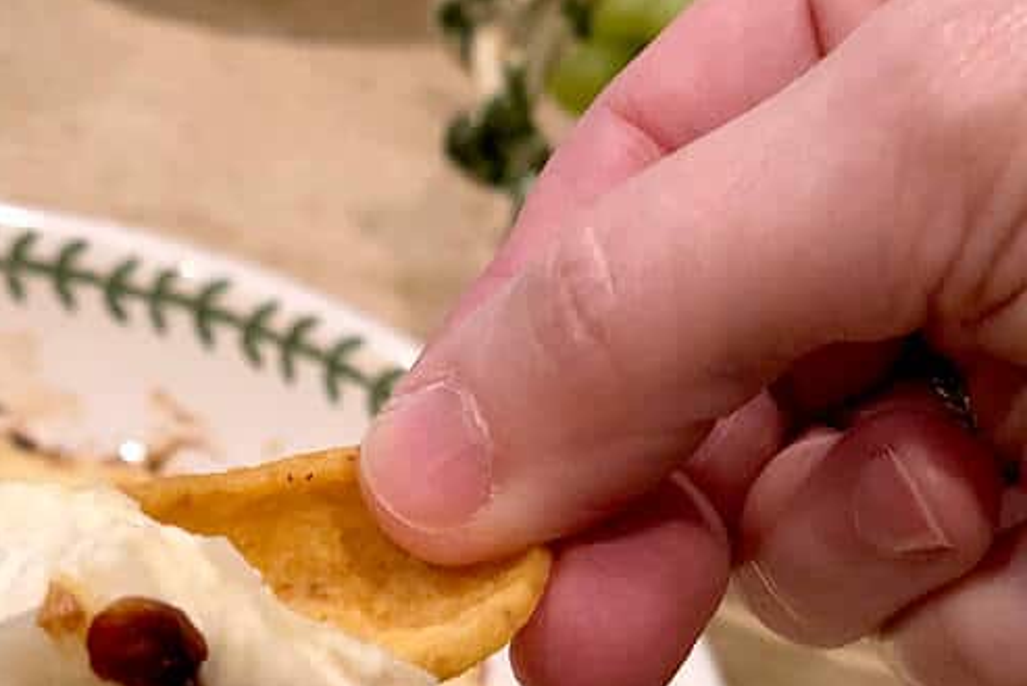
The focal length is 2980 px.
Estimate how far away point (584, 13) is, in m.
0.510
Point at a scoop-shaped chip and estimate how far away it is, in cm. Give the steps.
Pixel: (353, 557)
Edges: (136, 482), (515, 632)
Size in the image = sqrt((515 - 136)**2 + (632 - 482)**2) = 408 px
Physical size ~ 4.3 cm
Distance = focal length * physical size / size in the image = 2980 * 4.3 / 408 = 31.4 cm
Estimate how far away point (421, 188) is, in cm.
56.5
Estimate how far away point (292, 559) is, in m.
0.320
